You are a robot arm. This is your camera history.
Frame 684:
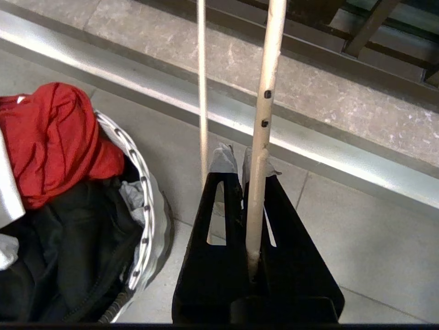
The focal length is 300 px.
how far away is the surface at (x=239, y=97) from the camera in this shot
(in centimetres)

approx. 51.7 cm

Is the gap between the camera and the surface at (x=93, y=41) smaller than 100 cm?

yes

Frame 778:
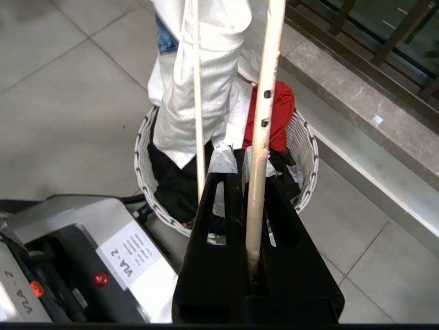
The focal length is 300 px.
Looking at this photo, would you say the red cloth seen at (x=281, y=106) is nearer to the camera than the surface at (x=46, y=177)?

yes

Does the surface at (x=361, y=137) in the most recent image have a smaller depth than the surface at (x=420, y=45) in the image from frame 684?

no

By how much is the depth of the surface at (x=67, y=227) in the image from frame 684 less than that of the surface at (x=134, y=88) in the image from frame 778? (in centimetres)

66.5 cm

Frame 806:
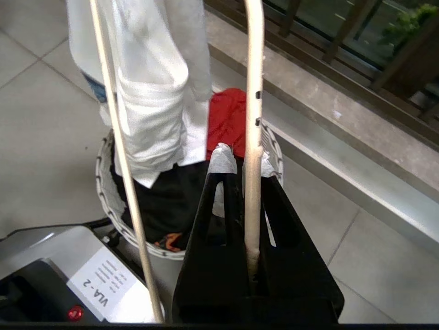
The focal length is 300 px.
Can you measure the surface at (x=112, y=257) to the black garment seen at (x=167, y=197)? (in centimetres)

approx. 16.3 cm

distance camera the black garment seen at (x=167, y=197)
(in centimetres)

approx. 59.0 cm

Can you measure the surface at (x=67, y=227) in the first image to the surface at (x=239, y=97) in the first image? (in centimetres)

approx. 33.6 cm

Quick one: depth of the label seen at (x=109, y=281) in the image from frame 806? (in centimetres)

approx. 56.9 cm

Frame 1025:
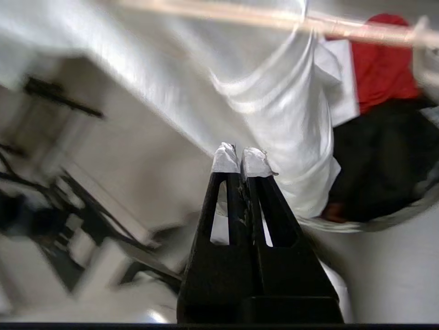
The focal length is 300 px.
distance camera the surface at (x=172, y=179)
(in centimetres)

approx. 105.2 cm

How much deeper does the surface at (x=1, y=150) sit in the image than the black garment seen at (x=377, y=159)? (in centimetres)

approx. 108.0 cm

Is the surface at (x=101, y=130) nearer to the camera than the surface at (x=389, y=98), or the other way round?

the surface at (x=389, y=98)

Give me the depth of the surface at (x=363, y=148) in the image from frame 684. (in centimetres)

approx. 51.3 cm

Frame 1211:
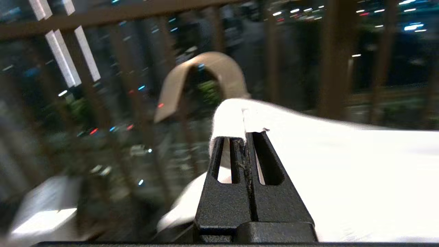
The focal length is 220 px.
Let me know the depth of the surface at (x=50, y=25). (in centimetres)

approx. 64.8 cm

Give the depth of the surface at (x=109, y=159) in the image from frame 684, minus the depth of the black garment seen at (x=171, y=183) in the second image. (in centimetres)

-17.5 cm

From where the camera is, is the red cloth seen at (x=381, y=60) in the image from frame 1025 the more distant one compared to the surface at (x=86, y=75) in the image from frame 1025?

no

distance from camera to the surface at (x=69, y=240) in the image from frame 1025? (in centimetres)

approx. 53.6 cm

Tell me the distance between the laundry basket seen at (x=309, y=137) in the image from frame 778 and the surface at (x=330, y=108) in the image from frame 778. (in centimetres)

approx. 23.8 cm

